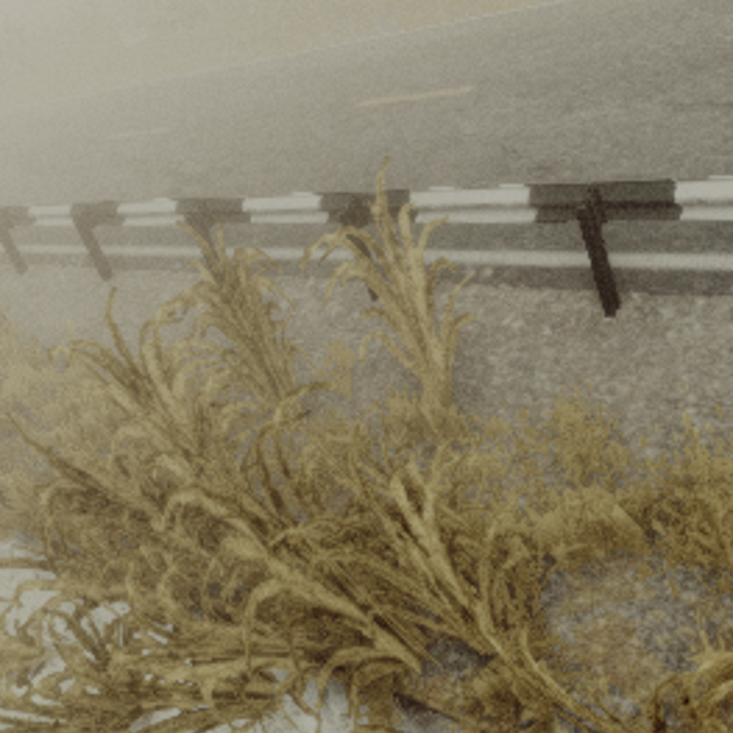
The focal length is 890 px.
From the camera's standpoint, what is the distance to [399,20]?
53.4ft

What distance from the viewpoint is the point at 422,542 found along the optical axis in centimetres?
424

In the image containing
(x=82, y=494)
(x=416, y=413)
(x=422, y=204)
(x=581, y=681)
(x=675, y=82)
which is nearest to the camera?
(x=581, y=681)

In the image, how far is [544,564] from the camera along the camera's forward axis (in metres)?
5.14

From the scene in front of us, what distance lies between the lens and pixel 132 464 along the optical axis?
6.04m

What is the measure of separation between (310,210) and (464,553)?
409 centimetres

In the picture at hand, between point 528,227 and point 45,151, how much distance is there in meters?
11.7

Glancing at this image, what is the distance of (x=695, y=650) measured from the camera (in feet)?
13.6

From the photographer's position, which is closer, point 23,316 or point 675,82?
point 675,82

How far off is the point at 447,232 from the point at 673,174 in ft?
6.27

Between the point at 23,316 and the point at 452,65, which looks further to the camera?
the point at 452,65

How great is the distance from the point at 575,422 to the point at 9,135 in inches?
689

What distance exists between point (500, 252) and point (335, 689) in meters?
3.84

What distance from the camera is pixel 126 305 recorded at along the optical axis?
964 centimetres

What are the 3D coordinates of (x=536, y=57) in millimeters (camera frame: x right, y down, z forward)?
(2110, -3955, 11152)

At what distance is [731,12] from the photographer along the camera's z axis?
33.5 feet

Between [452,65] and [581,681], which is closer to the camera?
[581,681]

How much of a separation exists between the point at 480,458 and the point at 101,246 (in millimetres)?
6956

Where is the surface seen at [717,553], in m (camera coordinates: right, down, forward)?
(1.60, 0.81, 4.70)

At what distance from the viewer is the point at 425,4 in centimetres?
1672

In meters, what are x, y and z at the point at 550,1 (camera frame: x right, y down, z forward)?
(2.93, -5.93, 14.11)

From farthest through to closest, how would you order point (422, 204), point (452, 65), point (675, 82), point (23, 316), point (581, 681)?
point (452, 65) > point (23, 316) > point (675, 82) > point (422, 204) > point (581, 681)

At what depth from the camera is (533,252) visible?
7469 mm
